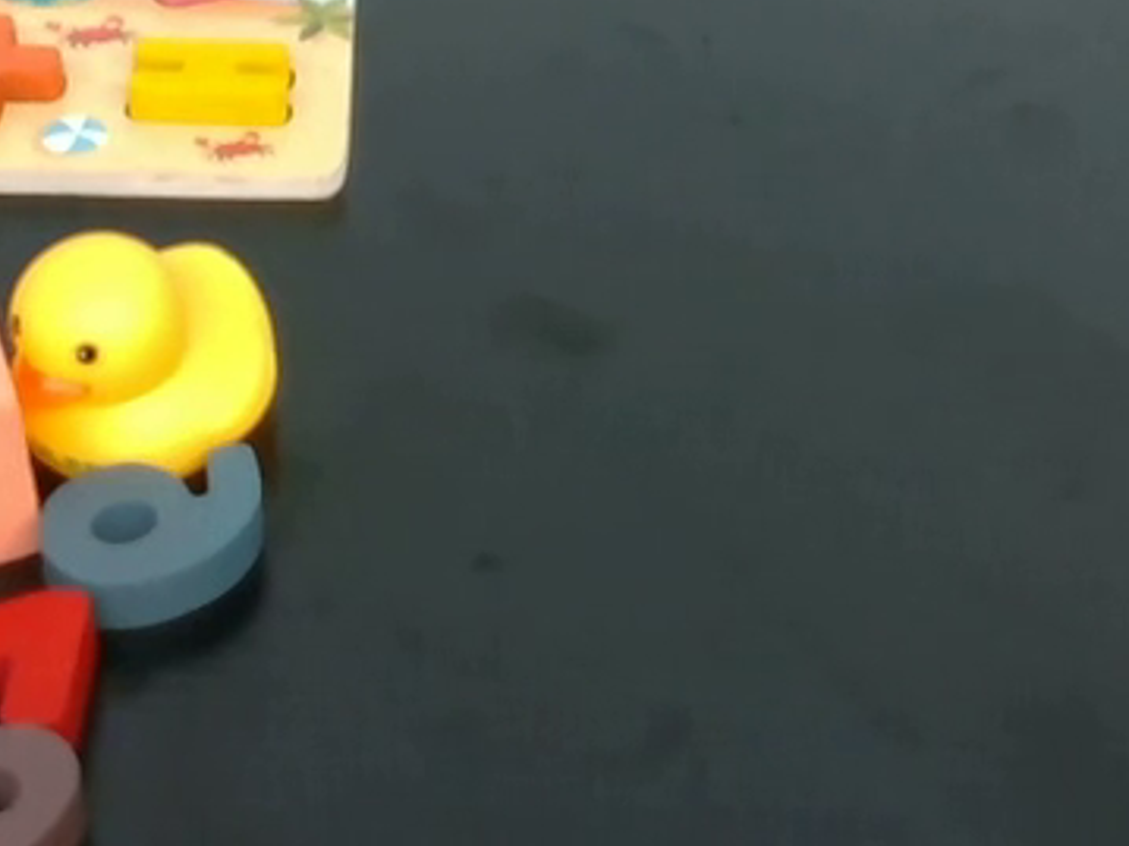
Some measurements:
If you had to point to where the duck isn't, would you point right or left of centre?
right
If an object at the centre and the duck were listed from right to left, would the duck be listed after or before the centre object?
after
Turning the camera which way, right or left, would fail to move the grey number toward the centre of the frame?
right
